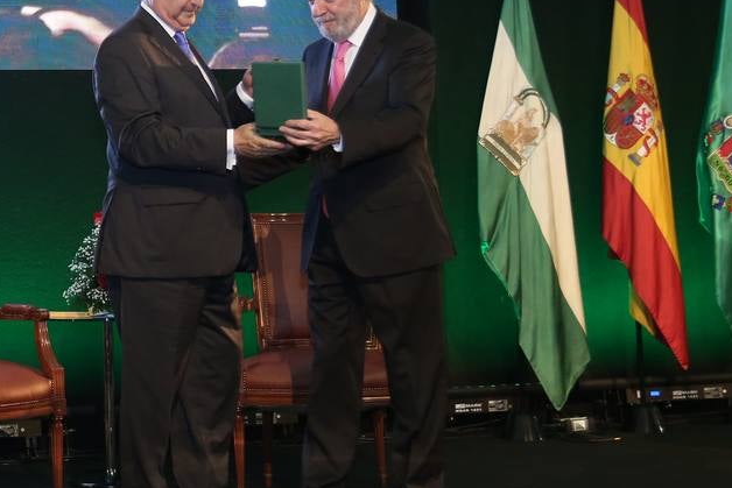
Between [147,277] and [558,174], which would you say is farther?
[558,174]

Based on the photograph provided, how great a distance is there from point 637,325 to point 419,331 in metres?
2.94

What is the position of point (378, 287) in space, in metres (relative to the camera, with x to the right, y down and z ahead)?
(0.03, 0.12, 3.91)

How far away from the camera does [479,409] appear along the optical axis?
6319 mm

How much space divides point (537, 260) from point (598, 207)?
68 centimetres

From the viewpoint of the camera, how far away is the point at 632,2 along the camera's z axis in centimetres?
652

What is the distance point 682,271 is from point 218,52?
95.0 inches

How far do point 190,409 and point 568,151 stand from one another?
10.6ft

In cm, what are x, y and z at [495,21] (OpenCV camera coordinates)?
(60, -103, 663)

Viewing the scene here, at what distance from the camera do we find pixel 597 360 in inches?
265

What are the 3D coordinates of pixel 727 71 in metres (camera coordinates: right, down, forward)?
(1.62, -0.78, 6.57)

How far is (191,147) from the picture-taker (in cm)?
377

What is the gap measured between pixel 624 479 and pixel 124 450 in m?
1.90

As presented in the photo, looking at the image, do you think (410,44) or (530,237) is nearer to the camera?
(410,44)

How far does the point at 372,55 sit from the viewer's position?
395 cm

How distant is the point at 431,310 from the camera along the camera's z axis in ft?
13.0

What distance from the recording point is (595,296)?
22.0 ft

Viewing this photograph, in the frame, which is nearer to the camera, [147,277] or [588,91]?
[147,277]

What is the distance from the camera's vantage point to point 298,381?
468 centimetres

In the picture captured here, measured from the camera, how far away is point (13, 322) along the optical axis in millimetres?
6004

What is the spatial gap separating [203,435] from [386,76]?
1.13 meters
